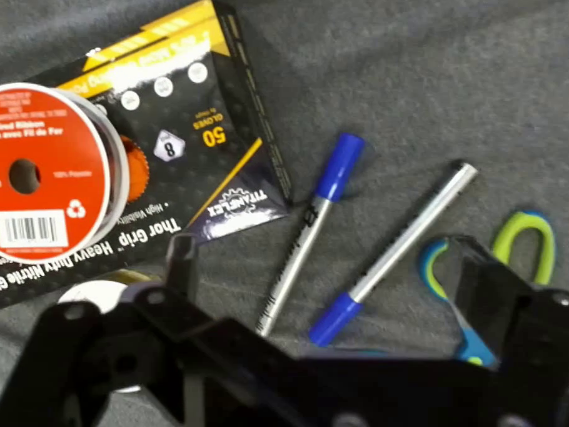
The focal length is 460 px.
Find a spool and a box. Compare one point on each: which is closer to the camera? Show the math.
Spool: pixel (54, 146), depth ≈ 24.7 cm
Box: pixel (229, 164), depth ≈ 27.2 cm
Depths: 24.7 < 27.2
Answer: spool
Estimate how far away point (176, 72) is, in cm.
26.2
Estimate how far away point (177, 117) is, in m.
0.268
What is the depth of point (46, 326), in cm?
10.1
